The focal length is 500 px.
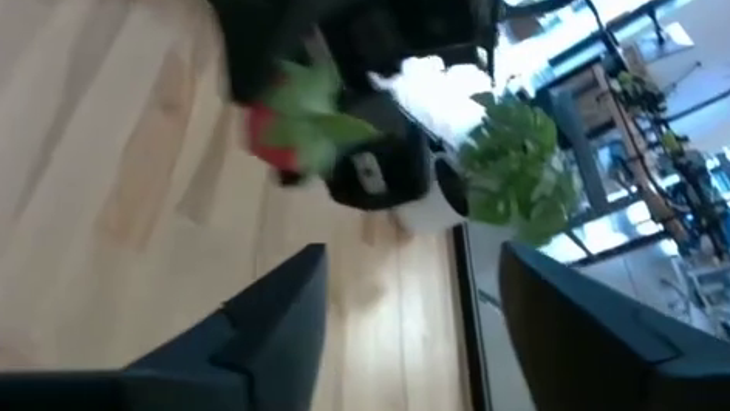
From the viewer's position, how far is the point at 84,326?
0.34 m

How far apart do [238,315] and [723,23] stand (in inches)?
216.43

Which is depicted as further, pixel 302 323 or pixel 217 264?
pixel 217 264

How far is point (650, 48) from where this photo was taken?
156.04 inches

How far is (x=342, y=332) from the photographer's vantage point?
20.43 inches

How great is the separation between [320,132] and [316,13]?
0.174 feet

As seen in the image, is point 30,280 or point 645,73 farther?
point 645,73

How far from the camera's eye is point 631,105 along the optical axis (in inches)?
149.91

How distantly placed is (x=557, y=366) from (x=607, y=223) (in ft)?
13.28

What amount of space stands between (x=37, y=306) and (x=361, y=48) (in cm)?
26.1

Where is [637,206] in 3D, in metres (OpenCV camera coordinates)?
(1.966, 0.004, 3.566)

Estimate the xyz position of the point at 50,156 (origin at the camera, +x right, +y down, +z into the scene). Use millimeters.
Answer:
(-226, -35, 365)

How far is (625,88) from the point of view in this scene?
3.76 m

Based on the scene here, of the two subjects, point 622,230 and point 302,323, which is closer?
point 302,323

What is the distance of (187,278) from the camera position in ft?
1.35

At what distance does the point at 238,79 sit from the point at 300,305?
0.355 ft

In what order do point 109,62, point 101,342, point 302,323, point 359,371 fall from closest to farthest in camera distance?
1. point 302,323
2. point 101,342
3. point 109,62
4. point 359,371

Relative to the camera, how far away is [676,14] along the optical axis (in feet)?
14.40

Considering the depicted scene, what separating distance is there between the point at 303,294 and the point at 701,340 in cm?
5.6

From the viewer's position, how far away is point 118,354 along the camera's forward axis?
34.7 cm

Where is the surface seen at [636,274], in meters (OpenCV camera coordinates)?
(2.470, 0.624, 4.532)

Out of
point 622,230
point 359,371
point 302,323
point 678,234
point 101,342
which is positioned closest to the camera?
point 302,323

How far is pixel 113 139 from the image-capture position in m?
0.41
